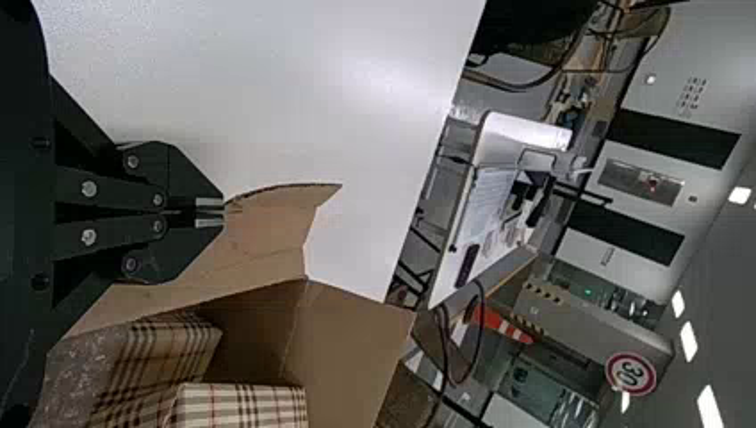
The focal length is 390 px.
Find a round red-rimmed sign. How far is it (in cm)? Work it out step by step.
Pixel: (632, 371)
Edge pixels: (630, 353), (630, 393)
Size in pixels = 393 - 353 = 40 px
Physical size ≈ 42.5 cm
Depth = focal length * physical size / size in pixels = 390 * 42.5 / 40 = 414.4 cm
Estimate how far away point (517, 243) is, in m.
1.76
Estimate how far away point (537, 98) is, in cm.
397.0
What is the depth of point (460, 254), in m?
1.18
